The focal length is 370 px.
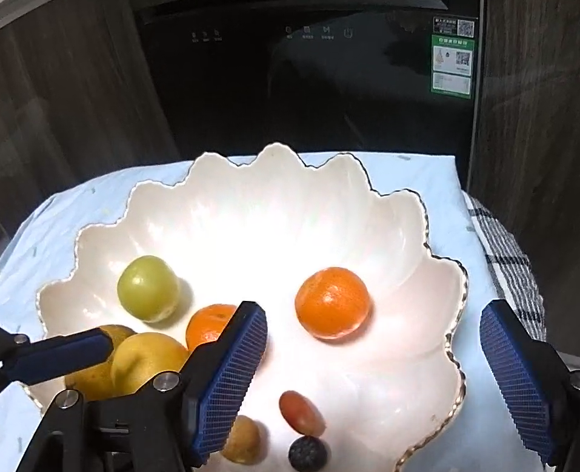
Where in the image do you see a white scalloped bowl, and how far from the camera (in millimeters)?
(270, 151), 289 millimeters

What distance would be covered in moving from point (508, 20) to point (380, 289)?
0.265 meters

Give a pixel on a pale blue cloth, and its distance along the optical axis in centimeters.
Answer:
[63, 225], 40.5 centimeters

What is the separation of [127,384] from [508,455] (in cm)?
21.0

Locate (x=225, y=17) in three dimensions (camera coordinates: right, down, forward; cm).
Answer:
(-10.3, -29.3, 44.9)

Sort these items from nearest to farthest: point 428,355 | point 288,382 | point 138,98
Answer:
point 428,355 < point 288,382 < point 138,98

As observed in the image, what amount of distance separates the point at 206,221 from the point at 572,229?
15.86 inches

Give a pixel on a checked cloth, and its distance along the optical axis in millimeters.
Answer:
[513, 267], 241 millimeters

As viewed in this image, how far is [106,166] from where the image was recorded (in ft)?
2.234

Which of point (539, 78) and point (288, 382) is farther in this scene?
point (539, 78)

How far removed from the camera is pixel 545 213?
0.365 m

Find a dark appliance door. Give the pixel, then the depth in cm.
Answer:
(319, 79), 43.6 cm

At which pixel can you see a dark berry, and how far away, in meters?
(308, 454), 0.172 meters

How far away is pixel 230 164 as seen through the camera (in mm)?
301

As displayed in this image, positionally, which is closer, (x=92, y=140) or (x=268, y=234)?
(x=268, y=234)

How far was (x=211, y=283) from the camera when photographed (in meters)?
0.290

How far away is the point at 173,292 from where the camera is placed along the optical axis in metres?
0.259

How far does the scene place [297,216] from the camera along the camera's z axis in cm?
28.3

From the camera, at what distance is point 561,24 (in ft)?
0.730

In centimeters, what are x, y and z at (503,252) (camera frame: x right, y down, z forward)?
(16.1, 1.5, 25.3)

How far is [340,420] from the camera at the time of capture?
19.2 centimetres

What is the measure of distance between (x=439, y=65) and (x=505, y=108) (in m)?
0.083
